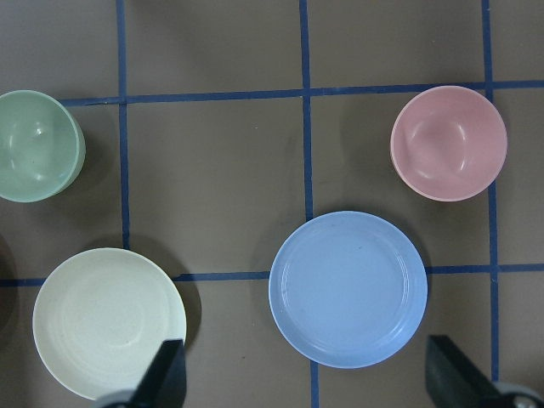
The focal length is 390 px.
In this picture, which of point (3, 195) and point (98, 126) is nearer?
point (3, 195)

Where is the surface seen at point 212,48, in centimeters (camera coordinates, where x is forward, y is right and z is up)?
(52.3, -8.7, 20.3)

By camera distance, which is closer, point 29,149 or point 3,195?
point 3,195

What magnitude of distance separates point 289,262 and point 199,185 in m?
0.157

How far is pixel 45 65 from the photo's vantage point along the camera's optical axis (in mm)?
528

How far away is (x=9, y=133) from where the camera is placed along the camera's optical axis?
510mm

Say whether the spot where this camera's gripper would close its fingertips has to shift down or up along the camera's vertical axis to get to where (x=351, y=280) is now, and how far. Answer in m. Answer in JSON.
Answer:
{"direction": "down", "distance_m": 0.045}

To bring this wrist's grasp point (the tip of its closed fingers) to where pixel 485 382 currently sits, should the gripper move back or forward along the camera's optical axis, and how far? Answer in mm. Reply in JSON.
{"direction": "back", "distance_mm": 46}

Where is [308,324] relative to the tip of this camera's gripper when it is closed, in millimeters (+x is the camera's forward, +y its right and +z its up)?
(360, 30, -103)

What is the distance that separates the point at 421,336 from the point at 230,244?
0.925ft

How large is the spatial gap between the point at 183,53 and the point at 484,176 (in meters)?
0.416

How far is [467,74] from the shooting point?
0.517 m

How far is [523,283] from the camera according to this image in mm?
520

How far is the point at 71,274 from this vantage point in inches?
20.25

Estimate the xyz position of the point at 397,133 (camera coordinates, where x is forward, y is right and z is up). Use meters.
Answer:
(0.478, 0.146, 0.083)

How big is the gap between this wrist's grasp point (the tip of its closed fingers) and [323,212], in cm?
37.1

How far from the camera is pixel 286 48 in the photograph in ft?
1.710

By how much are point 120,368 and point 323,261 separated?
0.306 meters

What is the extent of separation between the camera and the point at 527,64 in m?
0.515

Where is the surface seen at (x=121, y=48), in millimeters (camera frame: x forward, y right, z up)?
(526, -209, 205)

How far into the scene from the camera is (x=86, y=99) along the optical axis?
0.528m

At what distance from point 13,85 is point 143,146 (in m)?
0.198

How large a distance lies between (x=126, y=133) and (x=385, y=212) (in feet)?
1.190

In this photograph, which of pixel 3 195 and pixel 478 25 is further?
pixel 478 25

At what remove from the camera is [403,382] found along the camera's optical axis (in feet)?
1.719
